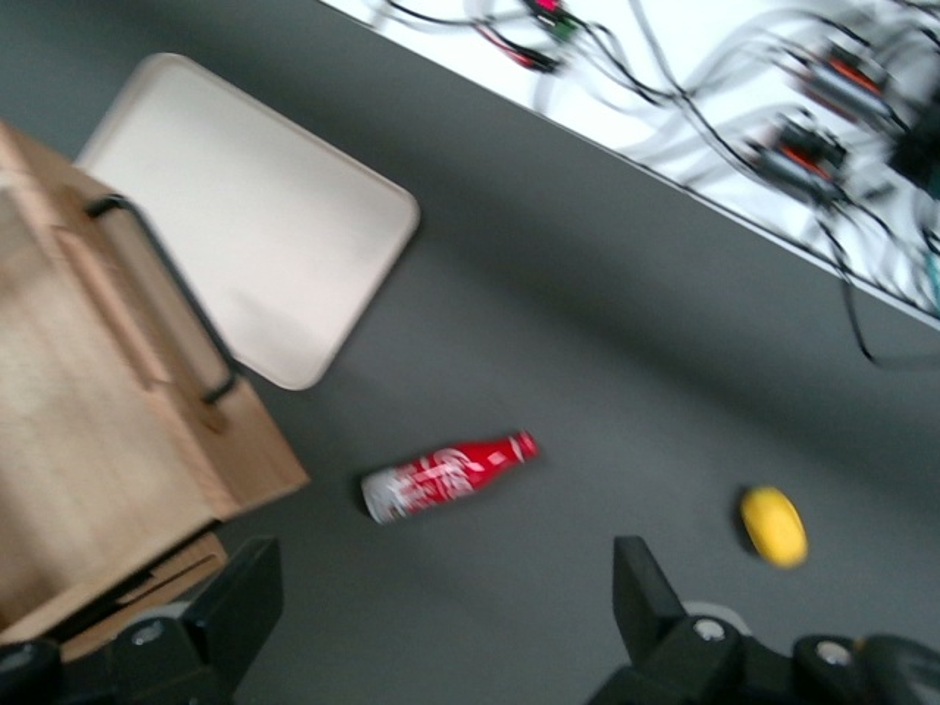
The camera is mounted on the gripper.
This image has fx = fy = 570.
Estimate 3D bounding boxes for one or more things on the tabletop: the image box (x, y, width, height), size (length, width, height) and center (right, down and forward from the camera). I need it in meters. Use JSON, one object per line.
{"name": "yellow lemon", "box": [740, 486, 68, 82], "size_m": [0.086, 0.053, 0.047], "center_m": [0.329, 0.191, 0.613]}
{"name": "red bottle", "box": [361, 430, 177, 94], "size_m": [0.192, 0.054, 0.040], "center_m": [-0.022, 0.132, 0.626]}

